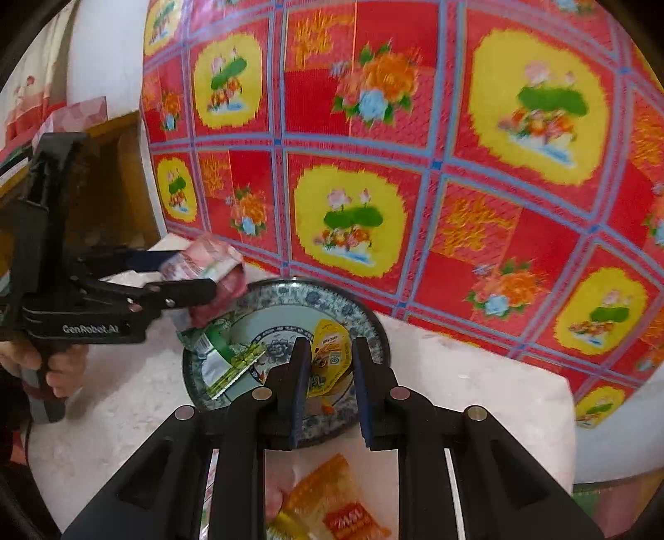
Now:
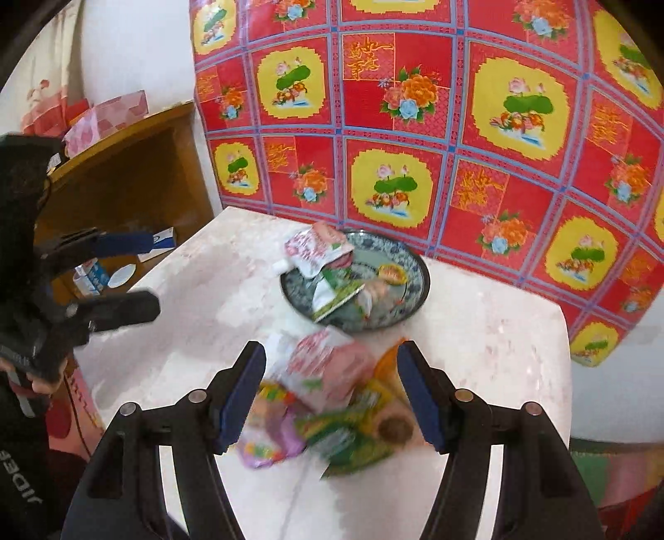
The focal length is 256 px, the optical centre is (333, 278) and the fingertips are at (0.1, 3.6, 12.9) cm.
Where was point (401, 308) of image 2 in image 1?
[342, 407]
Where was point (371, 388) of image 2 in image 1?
[278, 526]
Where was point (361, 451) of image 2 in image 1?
out of view
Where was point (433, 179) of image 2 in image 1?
[408, 210]
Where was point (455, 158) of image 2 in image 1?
[441, 180]
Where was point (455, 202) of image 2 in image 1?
[437, 245]
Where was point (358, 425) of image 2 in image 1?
out of view
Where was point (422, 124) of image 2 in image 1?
[392, 127]
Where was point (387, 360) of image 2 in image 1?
[307, 487]
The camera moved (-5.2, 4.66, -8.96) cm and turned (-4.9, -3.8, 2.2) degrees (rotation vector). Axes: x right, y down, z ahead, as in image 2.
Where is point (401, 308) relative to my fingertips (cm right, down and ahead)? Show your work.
Match in image 1: (342, 407)
Lens distortion: too large to triangulate
Depth ≈ 26.6 cm
Right of the camera ≈ 7.3 cm
Down from the camera ≈ 3.2 cm
Offset = (right, down, depth) - fingertips = (7.3, 3.2, 26.6) - (0.1, 3.6, 12.9) = (7.2, -0.4, 13.7) cm
Would the fingertips close on that exact spot? no
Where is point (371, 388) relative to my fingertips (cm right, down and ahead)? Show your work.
Match in image 1: (278, 526)
Lens distortion: too large to triangulate
Depth ≈ 19.4 cm
Right of the camera ≈ 3.1 cm
Down from the camera ≈ 9.0 cm
Offset = (right, down, depth) - fingertips = (3.1, 9.0, 19.4) - (0.1, 3.6, 12.9) = (3.0, 5.4, 6.5) cm
Would the fingertips close on that exact spot? no
